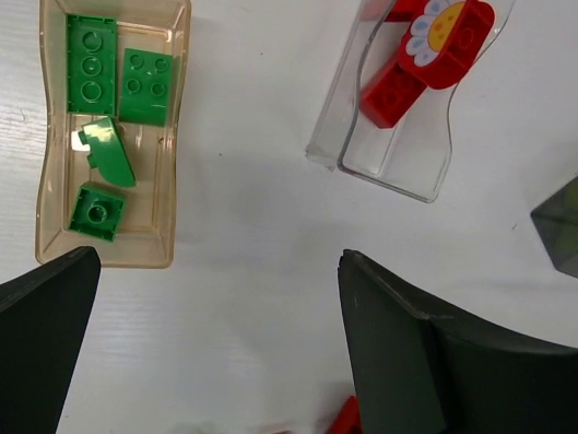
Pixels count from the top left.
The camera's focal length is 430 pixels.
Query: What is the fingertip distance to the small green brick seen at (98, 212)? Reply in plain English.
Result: Around 16.5 centimeters to the small green brick seen at (98, 212).
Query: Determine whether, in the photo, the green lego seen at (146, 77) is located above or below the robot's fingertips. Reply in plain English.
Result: In the photo, the green lego seen at (146, 77) is above the robot's fingertips.
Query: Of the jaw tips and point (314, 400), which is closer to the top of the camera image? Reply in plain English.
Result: The jaw tips are nearer the top of the camera image than point (314, 400).
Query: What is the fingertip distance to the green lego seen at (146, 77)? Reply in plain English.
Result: Looks like 17.6 centimeters.
